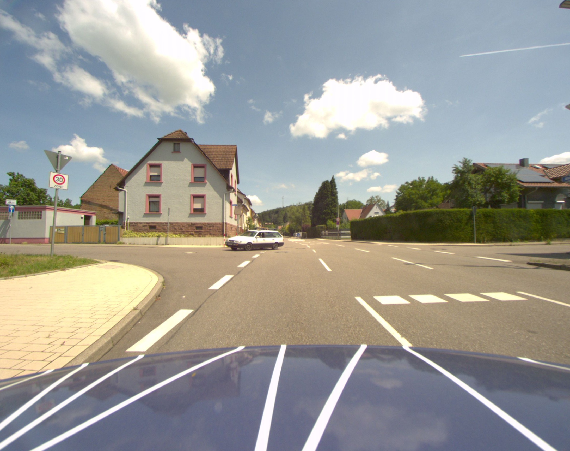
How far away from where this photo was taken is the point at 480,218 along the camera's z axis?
2058 centimetres

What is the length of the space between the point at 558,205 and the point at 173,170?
37924 millimetres

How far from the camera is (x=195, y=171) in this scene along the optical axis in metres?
21.6

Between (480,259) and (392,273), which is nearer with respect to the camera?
(392,273)

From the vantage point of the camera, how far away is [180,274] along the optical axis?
8241mm

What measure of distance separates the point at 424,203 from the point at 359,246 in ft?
165

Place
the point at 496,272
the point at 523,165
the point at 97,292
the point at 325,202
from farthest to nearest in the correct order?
the point at 325,202
the point at 523,165
the point at 496,272
the point at 97,292

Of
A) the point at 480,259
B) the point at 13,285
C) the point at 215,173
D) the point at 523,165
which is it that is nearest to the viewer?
the point at 13,285

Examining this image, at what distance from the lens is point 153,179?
21.6 metres

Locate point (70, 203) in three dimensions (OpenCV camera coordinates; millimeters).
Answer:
(-42234, -4249, 46396)

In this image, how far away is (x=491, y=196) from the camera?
23.2 meters

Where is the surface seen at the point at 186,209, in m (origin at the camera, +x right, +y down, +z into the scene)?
(-8.90, -1.40, 21.38)

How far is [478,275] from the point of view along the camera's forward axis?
26.2ft

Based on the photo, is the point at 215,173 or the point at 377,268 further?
the point at 215,173

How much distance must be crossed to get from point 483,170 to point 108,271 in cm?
3590

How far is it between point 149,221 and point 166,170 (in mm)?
4949

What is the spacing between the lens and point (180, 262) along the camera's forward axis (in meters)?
10.7

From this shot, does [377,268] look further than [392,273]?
Yes

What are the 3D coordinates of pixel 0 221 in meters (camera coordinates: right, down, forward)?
(-24.98, -0.30, 20.68)

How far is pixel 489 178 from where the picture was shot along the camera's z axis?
2262 cm

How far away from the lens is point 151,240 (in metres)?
20.2

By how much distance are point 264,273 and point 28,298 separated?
570 centimetres

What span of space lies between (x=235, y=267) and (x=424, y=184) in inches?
2751
